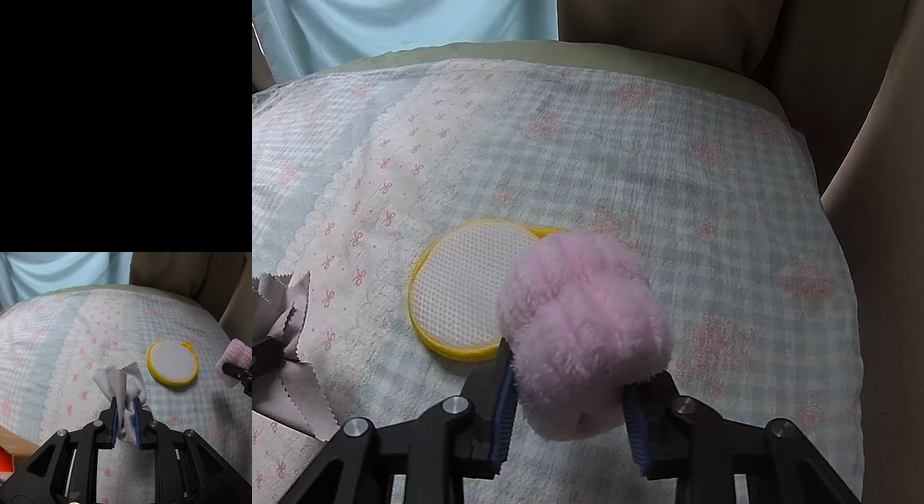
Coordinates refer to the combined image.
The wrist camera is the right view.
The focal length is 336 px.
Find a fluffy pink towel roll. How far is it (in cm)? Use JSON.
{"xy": [584, 326], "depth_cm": 8.8}
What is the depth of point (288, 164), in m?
0.35
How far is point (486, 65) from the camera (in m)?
0.42
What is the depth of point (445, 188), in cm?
29.1
